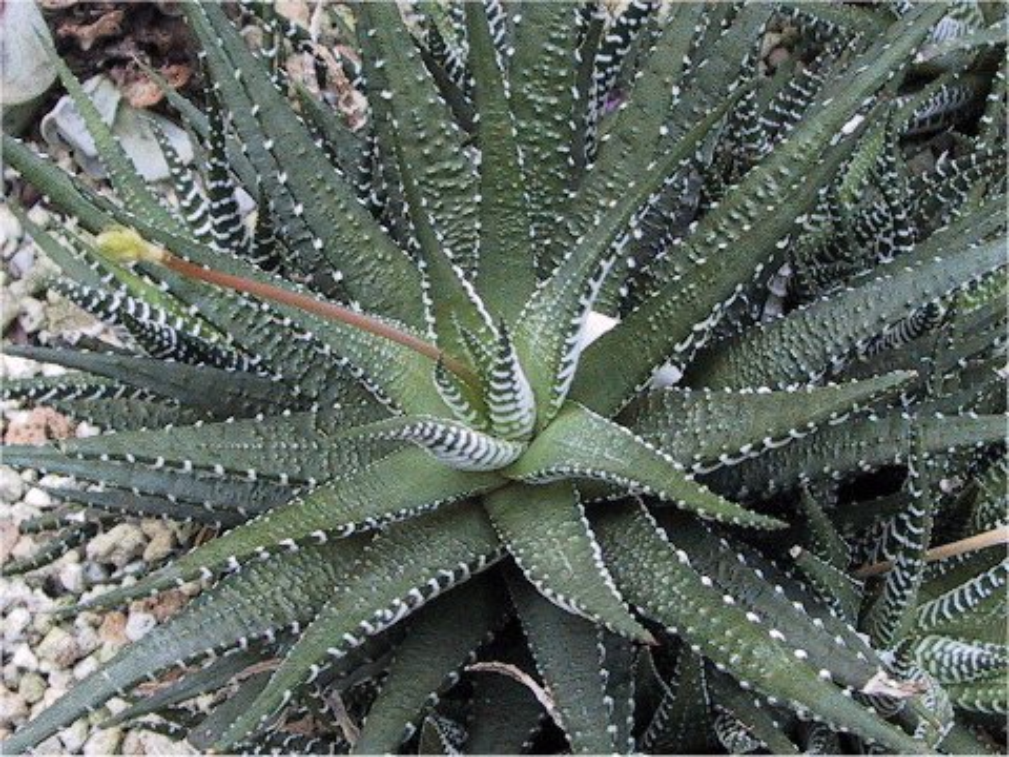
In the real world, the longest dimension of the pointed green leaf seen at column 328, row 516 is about 2.4 inches.
